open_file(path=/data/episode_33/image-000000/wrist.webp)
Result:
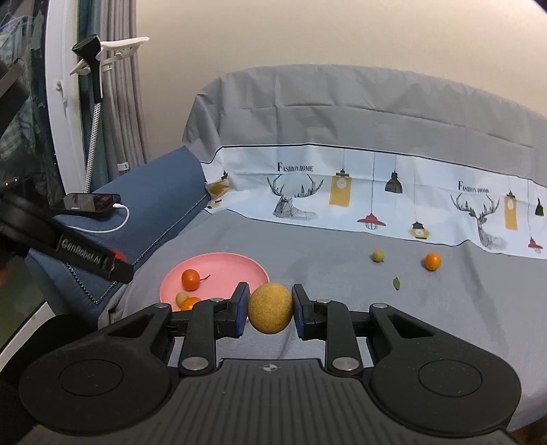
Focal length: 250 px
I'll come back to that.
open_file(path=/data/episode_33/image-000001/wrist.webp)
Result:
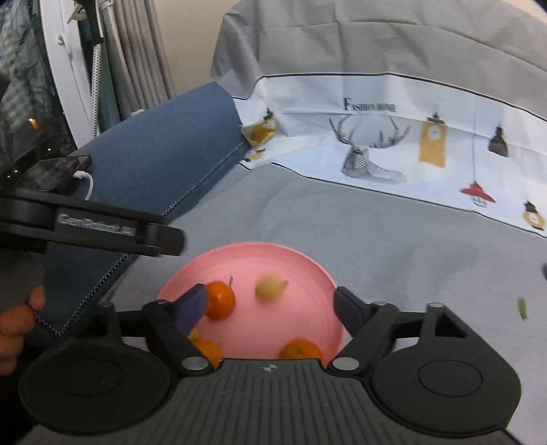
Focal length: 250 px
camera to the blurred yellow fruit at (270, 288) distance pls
Its depth is about 0.277 m.
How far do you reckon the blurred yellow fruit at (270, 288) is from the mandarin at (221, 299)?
Estimated: 0.057 m.
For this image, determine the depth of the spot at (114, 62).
Maybe 0.540 m.
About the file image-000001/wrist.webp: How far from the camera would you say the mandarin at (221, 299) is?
Maybe 0.249 m.
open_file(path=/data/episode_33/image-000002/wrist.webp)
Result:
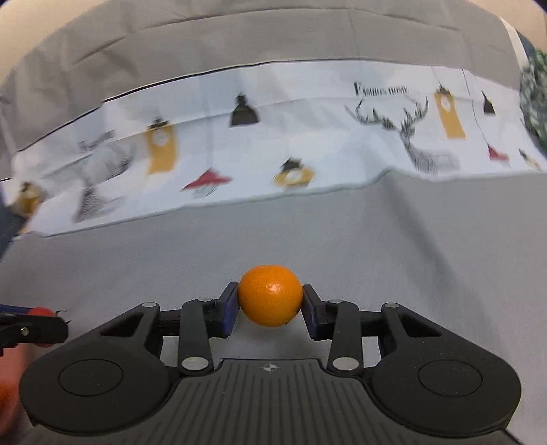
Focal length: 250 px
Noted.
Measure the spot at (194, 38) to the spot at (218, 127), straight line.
0.197 m or so.
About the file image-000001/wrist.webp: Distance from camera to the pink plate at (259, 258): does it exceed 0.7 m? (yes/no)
No
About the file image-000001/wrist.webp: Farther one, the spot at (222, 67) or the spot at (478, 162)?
The spot at (222, 67).
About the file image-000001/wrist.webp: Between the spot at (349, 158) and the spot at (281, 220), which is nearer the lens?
The spot at (281, 220) is closest.
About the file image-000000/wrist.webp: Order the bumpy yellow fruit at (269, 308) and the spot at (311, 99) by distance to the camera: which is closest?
It's the bumpy yellow fruit at (269, 308).
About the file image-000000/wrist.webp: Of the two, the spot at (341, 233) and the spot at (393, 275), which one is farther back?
My answer is the spot at (341, 233).
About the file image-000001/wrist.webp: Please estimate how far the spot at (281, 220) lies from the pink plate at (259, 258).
Approximately 0.091 m.
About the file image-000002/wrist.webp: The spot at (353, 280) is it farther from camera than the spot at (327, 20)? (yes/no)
No
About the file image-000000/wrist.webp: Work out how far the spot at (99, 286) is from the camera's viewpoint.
Around 0.372 m.
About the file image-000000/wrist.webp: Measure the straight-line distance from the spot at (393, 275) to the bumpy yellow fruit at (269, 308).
Best guess: 0.450 m.
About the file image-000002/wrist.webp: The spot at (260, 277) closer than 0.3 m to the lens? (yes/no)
Yes
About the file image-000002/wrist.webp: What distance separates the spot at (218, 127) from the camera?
About 0.457 m.
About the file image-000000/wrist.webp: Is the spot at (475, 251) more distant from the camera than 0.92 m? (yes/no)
No
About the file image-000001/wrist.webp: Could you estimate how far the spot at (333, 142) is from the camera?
I'd estimate 0.524 m.
